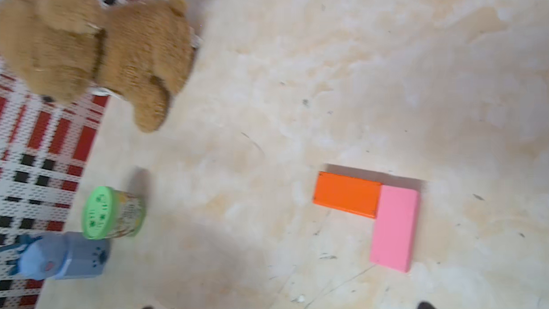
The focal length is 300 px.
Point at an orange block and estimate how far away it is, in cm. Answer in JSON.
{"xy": [346, 193], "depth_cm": 26.8}
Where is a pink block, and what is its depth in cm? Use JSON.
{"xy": [400, 201], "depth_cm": 24.3}
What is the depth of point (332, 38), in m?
0.34
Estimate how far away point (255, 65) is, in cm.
39.2
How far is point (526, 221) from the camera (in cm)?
21.0
